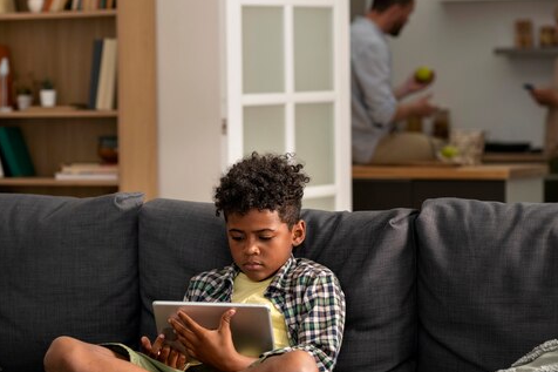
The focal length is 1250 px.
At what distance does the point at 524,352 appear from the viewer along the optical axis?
8.69 feet

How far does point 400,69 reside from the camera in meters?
8.20

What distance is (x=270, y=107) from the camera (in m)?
5.06

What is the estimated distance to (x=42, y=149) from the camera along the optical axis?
5.76 m

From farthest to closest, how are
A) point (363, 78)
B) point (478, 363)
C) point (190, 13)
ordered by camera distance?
point (363, 78) → point (190, 13) → point (478, 363)

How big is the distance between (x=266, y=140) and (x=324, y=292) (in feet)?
7.92

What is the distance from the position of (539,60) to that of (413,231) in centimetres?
540

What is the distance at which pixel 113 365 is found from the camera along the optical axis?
2600 mm

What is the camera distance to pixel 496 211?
2802 mm

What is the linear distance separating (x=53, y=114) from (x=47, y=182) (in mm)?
298

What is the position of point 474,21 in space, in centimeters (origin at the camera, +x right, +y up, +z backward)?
(126, 106, -809)

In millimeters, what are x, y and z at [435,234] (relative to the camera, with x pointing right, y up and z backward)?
(350, -107, -2795)

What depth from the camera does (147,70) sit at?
515cm

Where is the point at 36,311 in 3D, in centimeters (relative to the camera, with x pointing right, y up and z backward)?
(-60, -31, -306)

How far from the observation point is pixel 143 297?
119 inches

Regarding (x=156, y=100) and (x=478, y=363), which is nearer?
(x=478, y=363)

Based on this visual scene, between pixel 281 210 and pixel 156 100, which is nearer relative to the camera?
pixel 281 210

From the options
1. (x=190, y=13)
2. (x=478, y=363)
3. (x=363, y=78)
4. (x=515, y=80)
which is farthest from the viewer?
(x=515, y=80)

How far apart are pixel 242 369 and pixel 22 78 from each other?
136 inches

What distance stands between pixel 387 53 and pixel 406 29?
7.55 ft

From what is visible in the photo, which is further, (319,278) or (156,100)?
(156,100)

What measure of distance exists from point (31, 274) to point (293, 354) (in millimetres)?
937

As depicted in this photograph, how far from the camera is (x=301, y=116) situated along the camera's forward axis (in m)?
5.18
